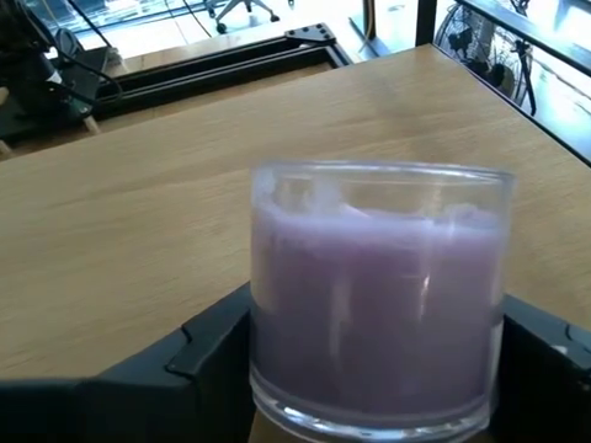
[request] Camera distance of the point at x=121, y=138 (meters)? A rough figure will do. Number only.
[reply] 0.20
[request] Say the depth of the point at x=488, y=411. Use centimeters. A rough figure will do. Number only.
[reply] 7
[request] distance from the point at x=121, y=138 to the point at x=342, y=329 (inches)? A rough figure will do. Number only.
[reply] 7
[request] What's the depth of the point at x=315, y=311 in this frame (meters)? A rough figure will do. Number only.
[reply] 0.07
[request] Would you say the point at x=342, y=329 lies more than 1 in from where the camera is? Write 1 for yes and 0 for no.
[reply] 1
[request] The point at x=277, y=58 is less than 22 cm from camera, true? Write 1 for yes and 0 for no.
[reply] 0
